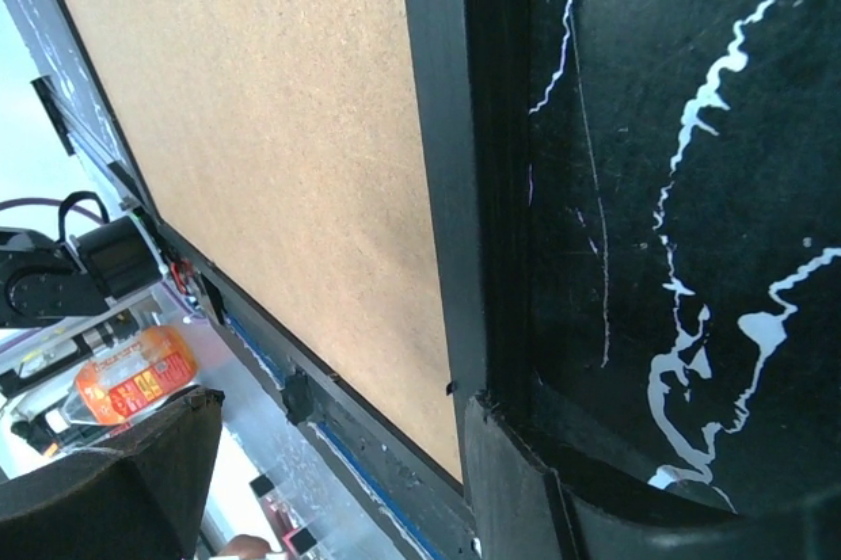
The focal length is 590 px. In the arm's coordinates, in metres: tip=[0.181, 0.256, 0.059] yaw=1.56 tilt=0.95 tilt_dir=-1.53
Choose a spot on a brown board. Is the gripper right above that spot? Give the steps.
Brown board: at (261, 88)
Where the gripper would land: (445, 333)
Error right in the picture ≈ -0.089 m
Error up in the picture ≈ 0.032 m
Picture right, in the arm's axes = (cos(yaw), sin(yaw)) = (cos(1.56), sin(1.56)) = (0.011, 1.000)
Picture up, in the arm's axes = (-sin(yaw), cos(yaw)) = (-1.000, 0.011)
Move = error right * picture right + error up * picture up = -0.089 * (0.011, 1.000) + 0.032 * (-1.000, 0.011) = (-0.033, -0.089) m
Goal = tip + move = (0.181, 0.256) + (-0.033, -0.089) = (0.148, 0.167) m
Length of the move = sqrt((-0.033)^2 + (-0.089)^2) = 0.095 m
Lined up (within 0.02 m)? 0.095 >= 0.02, so no
